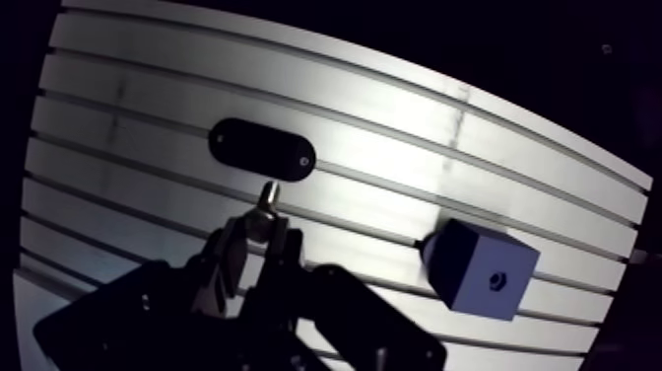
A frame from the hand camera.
- point (74, 285) depth estimate: 14.6in
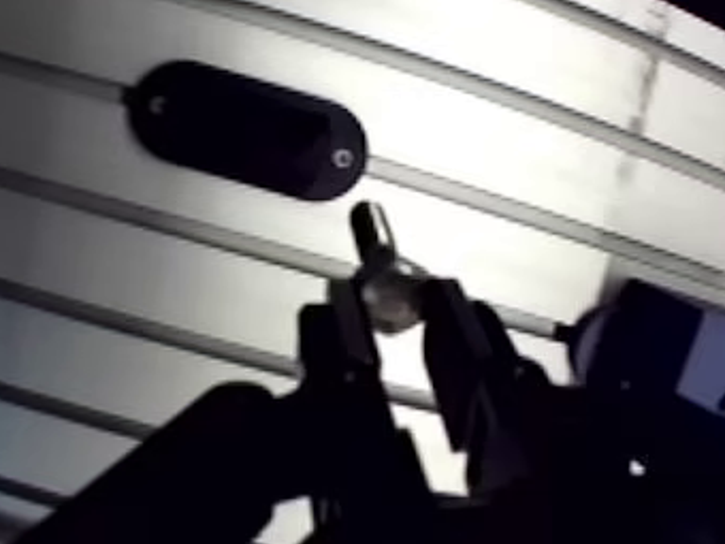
- the small metal bolt at (378, 257) depth estimate: 7.4in
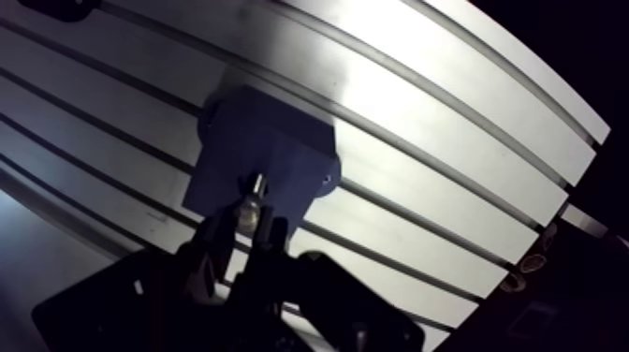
- the blue block at (280, 140) depth estimate: 8.0in
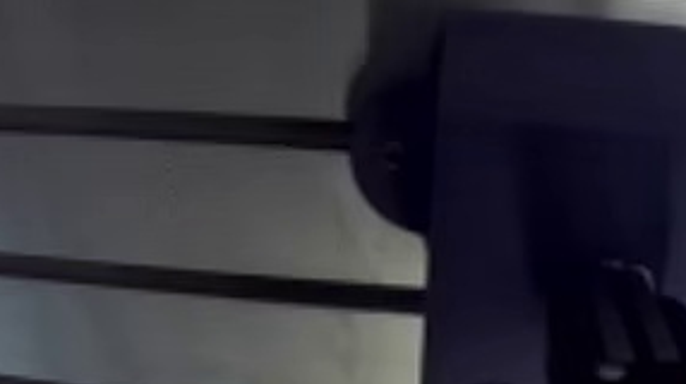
- the dark-blue square block at (603, 106) depth estimate: 6.6in
